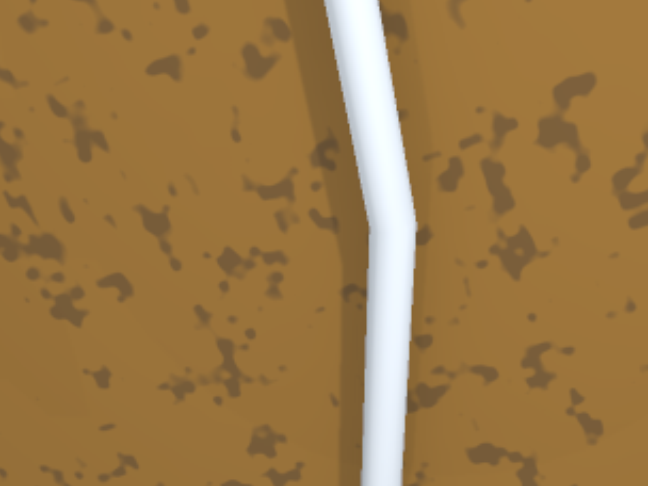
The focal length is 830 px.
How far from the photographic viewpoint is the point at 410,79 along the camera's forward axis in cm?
10.6

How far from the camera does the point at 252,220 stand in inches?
4.61

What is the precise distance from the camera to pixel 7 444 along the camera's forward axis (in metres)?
0.140

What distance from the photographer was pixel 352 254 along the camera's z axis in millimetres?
116
